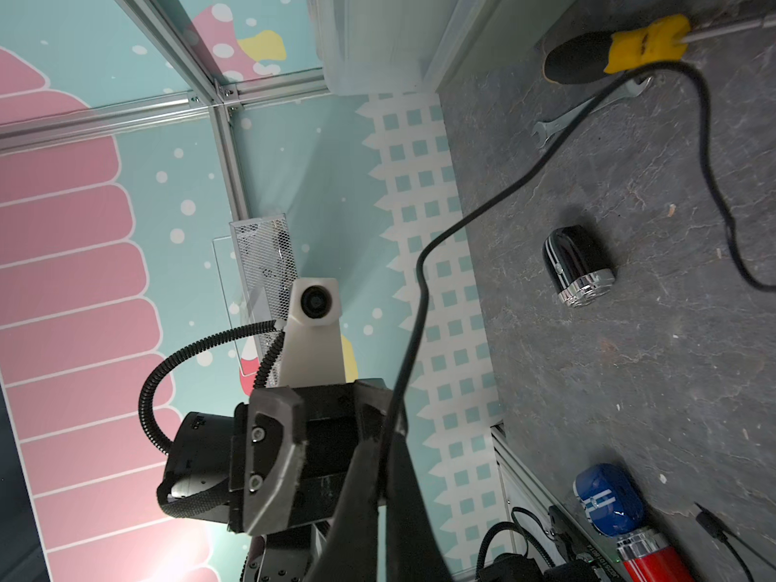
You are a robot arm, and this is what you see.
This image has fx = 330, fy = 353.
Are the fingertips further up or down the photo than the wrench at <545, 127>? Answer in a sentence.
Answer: The fingertips are further down in the photo.
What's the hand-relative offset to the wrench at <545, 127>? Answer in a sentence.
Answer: The move is 171 mm right, 70 mm up and 307 mm forward.
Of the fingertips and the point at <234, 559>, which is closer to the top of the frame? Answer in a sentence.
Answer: The fingertips are closer to the top edge than the point at <234, 559>.
